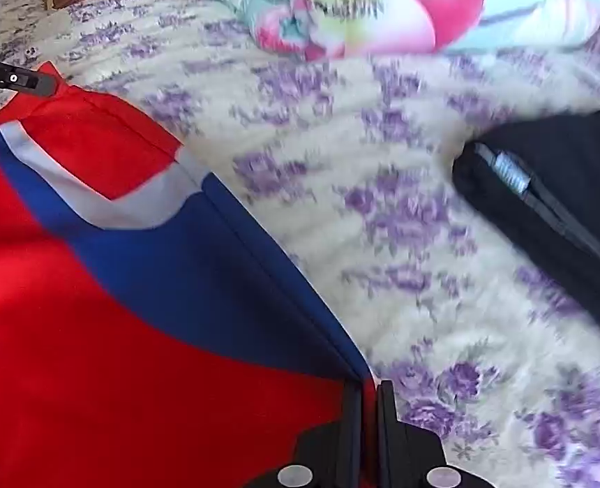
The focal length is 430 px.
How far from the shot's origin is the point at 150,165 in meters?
0.230

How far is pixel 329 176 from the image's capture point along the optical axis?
259 millimetres

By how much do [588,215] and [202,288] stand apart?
214 mm

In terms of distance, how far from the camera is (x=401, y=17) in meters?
0.326

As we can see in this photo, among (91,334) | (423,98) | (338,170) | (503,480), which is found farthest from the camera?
(423,98)

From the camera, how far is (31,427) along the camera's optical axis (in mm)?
142

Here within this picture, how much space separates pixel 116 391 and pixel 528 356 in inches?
7.14

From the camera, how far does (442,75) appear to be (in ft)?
1.207

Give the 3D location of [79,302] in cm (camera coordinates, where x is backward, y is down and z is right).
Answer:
(-18.6, 2.5, -10.7)

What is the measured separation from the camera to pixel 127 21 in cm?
44.7

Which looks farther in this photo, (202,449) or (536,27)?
(536,27)

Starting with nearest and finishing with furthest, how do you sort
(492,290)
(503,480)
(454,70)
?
(503,480), (492,290), (454,70)

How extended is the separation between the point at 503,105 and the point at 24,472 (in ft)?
1.376

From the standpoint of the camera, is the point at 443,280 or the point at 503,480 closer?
the point at 503,480

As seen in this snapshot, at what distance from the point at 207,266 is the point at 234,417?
0.070 meters

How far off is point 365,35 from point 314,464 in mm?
335

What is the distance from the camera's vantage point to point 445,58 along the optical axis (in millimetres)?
386

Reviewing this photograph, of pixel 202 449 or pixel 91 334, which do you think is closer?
pixel 202 449

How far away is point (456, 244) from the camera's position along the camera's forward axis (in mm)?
220

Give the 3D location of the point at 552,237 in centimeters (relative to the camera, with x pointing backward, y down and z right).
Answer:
(-20.7, -0.6, 13.8)

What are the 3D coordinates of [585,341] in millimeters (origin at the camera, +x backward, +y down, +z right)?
(-174, 46, 140)

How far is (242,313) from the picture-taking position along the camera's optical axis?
0.179 metres

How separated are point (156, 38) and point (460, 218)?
363mm
